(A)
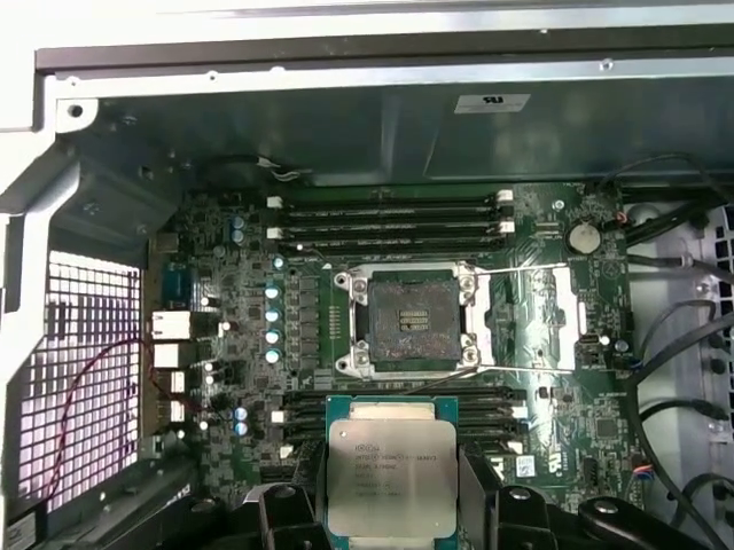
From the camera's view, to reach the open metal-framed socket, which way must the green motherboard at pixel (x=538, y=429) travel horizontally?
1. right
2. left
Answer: 2.
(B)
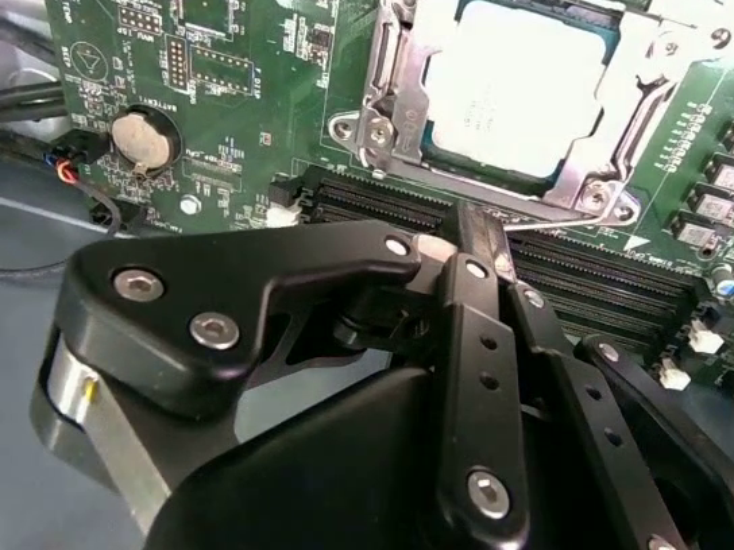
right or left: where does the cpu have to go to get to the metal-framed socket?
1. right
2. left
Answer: 2.
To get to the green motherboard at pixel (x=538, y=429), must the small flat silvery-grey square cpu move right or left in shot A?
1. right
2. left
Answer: 1.
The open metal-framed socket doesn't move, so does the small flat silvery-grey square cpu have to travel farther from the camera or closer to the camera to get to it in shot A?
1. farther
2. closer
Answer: 1.
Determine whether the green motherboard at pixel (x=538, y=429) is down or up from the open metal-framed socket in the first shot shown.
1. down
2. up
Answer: 1.
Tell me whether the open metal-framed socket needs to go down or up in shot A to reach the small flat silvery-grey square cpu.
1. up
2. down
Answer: 2.
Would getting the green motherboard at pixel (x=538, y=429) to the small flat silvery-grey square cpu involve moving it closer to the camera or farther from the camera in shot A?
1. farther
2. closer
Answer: 2.
